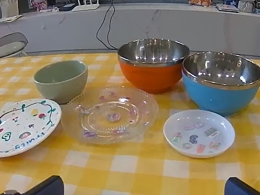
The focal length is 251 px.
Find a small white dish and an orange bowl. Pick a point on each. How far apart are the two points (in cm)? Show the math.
Small white dish: at (199, 133), depth ~ 34.5 cm
Orange bowl: at (153, 69), depth ~ 38.8 cm
Offset in the image plane ~ 11.6 cm
Depth offset = 38.8 - 34.5 = 4.3 cm
Straight-line distance = sqrt(offset in the image plane**2 + depth offset**2) = sqrt(11.6**2 + 4.3**2) = 12.4 cm
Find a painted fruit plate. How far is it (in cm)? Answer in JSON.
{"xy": [20, 128], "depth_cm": 35.6}
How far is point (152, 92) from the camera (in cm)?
43.9
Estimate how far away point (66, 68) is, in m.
0.450
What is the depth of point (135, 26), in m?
1.666
